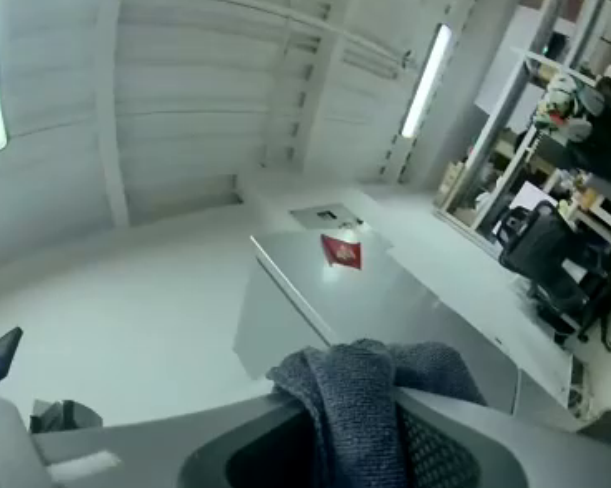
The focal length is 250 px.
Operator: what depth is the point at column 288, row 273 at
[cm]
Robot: 59.4 centimeters
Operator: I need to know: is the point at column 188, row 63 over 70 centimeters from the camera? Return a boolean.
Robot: true
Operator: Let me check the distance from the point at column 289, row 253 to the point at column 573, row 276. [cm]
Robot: 146.2 centimeters
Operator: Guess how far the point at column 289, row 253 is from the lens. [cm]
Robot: 65.4 centimeters
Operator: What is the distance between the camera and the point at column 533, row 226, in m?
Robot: 0.983 meters
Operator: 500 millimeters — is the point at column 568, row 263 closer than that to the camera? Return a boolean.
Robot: false
